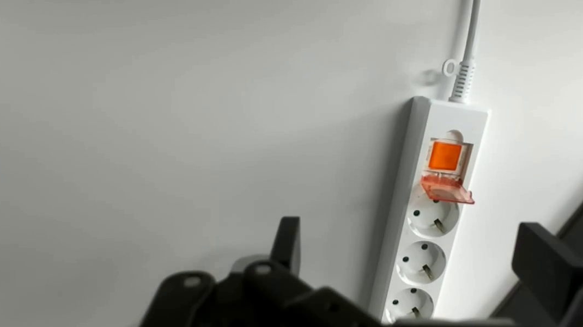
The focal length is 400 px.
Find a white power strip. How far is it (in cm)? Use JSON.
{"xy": [423, 223], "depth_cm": 32.3}
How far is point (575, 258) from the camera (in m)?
0.126
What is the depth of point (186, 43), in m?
0.291
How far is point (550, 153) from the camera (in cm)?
33.9
